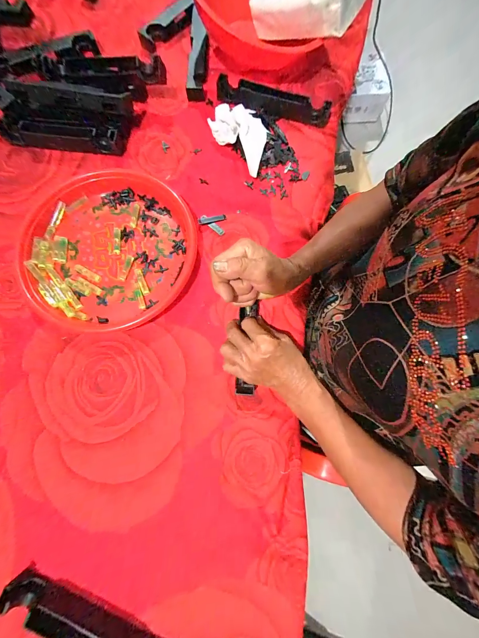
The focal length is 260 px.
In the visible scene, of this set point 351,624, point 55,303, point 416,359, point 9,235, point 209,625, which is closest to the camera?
point 416,359

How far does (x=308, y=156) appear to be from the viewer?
44.0cm

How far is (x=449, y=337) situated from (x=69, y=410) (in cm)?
41.4

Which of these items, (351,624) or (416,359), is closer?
(416,359)

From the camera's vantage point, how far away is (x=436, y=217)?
0.670 feet

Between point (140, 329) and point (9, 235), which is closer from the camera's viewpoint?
point (140, 329)

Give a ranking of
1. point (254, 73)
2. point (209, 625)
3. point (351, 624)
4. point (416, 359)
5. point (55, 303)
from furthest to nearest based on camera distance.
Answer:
point (351, 624) > point (254, 73) > point (55, 303) > point (209, 625) > point (416, 359)

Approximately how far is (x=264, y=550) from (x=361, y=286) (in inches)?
12.87

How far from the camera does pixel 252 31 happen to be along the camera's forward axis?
0.506 meters

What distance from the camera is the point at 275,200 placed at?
42.7 cm

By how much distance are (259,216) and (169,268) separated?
0.544ft

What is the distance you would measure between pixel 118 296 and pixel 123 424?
178mm

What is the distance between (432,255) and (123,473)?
398 mm

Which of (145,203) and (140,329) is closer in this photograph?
(140,329)

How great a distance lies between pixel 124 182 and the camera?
0.410m

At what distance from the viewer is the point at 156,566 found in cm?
29.9

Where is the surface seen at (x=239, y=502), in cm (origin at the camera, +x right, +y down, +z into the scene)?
(0.0, 22.7, 32.1)

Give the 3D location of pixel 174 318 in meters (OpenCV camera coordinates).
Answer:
(-0.095, -0.001, 0.376)

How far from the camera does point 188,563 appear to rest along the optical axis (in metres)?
0.300

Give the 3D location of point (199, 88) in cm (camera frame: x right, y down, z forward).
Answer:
(-7.1, -41.2, 46.3)

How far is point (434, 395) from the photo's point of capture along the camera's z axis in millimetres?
176

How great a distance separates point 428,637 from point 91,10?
2.368 metres

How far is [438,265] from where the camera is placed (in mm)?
193
